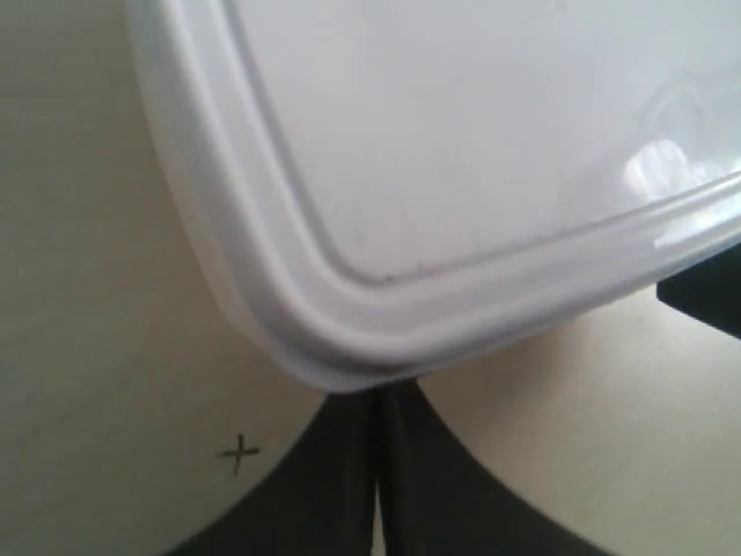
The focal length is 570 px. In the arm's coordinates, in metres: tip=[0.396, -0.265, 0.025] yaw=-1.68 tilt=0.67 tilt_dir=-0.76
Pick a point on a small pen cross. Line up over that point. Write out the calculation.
Small pen cross: pixel (240, 452)
Spot straight below the gripper: (307, 390)
Gap right in the picture: about -0.018 m
Gap up in the picture: about -0.014 m
Picture right, in the arm's axes = (cos(yaw), sin(yaw)) = (cos(-1.68), sin(-1.68)) = (-0.109, -0.994)
Picture up, in the arm's axes = (-sin(yaw), cos(yaw)) = (0.994, -0.109)
Move = gap right * picture right + gap up * picture up = -0.018 * (-0.109, -0.994) + (-0.014) * (0.994, -0.109) = (-0.012, 0.019) m
Target = tip + move = (0.396, -0.265) + (-0.012, 0.019) = (0.384, -0.246) m
Distance to move = sqrt((-0.012)^2 + 0.019^2) = 0.022 m
Lined up before the move (within 0.02 m)? 0.022 >= 0.02, so no
